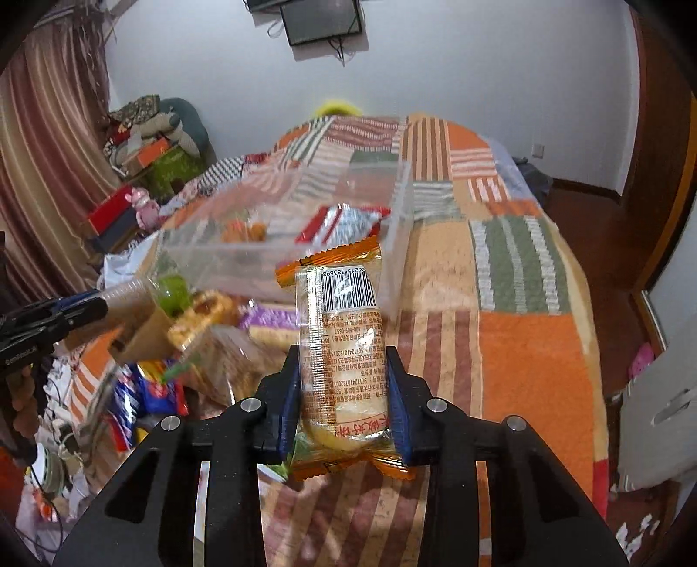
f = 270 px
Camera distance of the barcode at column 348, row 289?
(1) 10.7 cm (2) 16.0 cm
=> 1
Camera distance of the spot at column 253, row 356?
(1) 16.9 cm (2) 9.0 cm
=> 1
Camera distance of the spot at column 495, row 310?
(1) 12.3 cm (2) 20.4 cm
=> 2
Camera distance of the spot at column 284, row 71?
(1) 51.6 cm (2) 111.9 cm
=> 2
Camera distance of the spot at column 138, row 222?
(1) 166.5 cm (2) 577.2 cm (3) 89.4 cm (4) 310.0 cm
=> 3
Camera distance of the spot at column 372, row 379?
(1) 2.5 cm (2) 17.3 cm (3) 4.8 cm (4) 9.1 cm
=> 4
